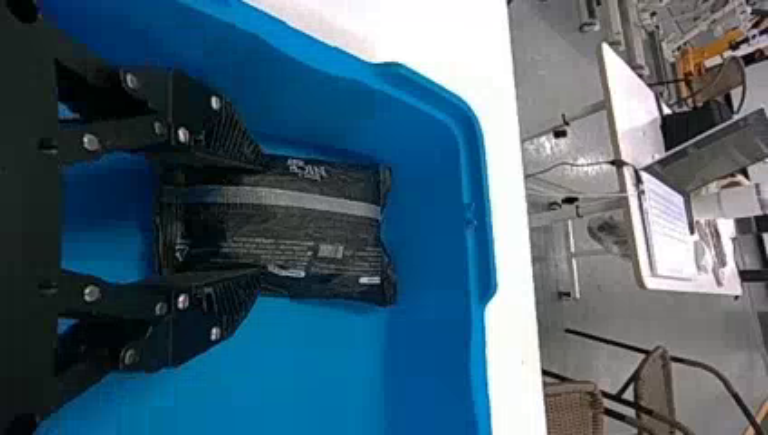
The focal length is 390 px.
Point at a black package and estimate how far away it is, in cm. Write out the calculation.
Location: (283, 218)
Endpoints: (160, 215), (380, 235)
Apparent size = sqrt((380 - 160)^2 + (235 - 215)^2) = 221 px
Physical size: about 11.7 cm
Distance from the camera = focal length * physical size / apparent size = 390 * 11.7 / 221 = 20.6 cm
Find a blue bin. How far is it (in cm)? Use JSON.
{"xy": [337, 368], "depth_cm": 23.7}
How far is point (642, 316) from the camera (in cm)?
282.8
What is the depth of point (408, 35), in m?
0.343
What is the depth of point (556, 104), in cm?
246.6
